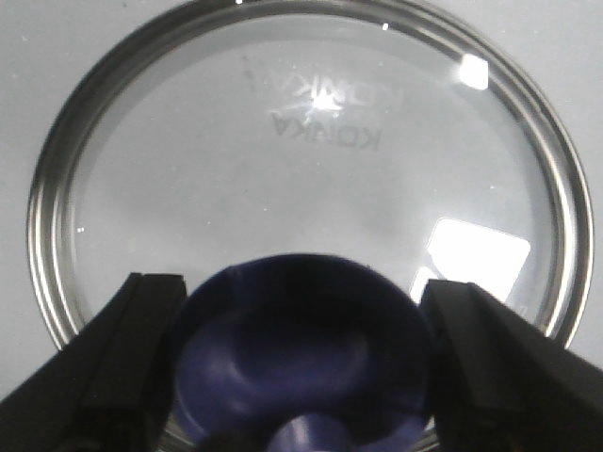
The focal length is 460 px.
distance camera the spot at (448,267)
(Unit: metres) Around 0.154 metres.
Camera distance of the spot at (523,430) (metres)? Its depth is about 0.075 metres.
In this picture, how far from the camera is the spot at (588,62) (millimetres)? It's about 133 millimetres away.
